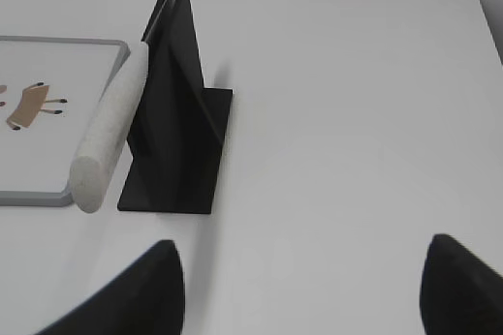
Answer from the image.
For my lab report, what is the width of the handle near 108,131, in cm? Roughly 2.1 cm
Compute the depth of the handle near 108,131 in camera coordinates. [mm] Roughly 263 mm
